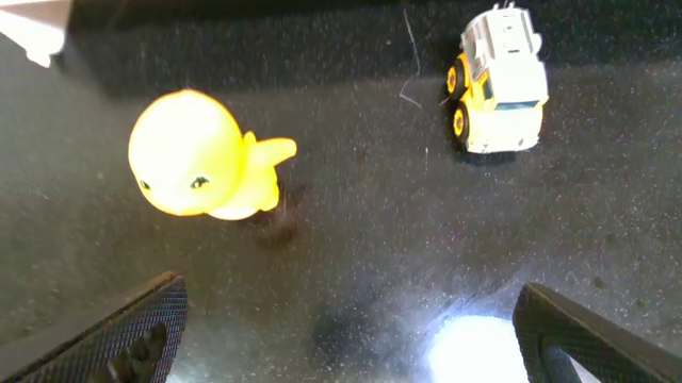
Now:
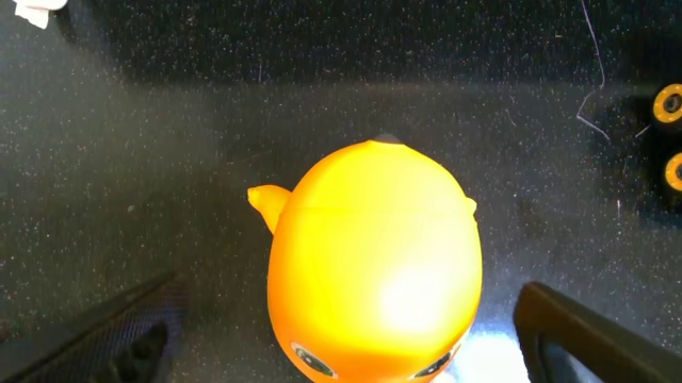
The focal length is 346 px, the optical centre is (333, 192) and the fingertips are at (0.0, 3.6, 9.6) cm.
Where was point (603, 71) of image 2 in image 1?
[419, 63]
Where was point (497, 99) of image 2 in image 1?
[345, 88]
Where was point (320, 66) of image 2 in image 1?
[226, 76]
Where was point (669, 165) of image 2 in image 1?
[454, 120]
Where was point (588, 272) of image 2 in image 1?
[404, 196]
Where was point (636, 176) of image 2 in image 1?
[439, 130]
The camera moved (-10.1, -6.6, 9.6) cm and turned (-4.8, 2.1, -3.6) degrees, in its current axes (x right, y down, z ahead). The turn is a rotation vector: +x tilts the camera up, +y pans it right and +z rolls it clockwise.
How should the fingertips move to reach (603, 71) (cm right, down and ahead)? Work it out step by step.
Same point in image 1: (419, 63)
Lens distortion: small
Corrected for the turn = (419, 63) rotated by (4.8, -2.1, 3.6) degrees = (417, 36)
Shift in x = 417 - 603 = -186 px
Pixels from centre = 417 - 333 = 84 px
Depth = (focal length * move right - pixels from centre * move ahead) / shift = (346 * (-10.1) - 84 * 9.6) / (-186) = (-3494.6 - 806.4) / (-186) = -4301 / (-186) = 23.1 cm
Right of the camera ≈ 18.3 cm
Down from the camera ≈ -8.1 cm
Offset = (right, down, depth) - fingertips = (18.3, -8.1, 23.1) - (0.0, 3.6, 9.6) = (18.3, -11.7, 13.5) cm
Would closing now pinch that exact spot? no
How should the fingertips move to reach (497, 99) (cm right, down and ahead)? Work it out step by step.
Same point in image 1: (345, 88)
Lens distortion: small
Corrected for the turn = (345, 88) rotated by (4.8, -2.1, 3.6) degrees = (340, 56)
Shift in x = 340 - 497 = -157 px
Pixels from centre = 340 - 333 = 7 px
Depth = (focal length * move right - pixels from centre * move ahead) / shift = (346 * (-10.1) - 7 * 9.6) / (-157) = (-3494.6 - 67.2) / (-157) = -3561.8 / (-157) = 22.7 cm
Right of the camera = (x - centre x) * depth / focal length = (497 - 333) * 22.7 / 346 = 10.8 cm
Down from the camera = (y - centre y) * depth / focal length = (99 - 192) * 22.7 / 346 = -6.1 cm
Offset = (right, down, depth) - fingertips = (10.8, -6.1, 22.7) - (0.0, 3.6, 9.6) = (10.8, -9.7, 13.1) cm
Would closing now pinch that exact spot? no
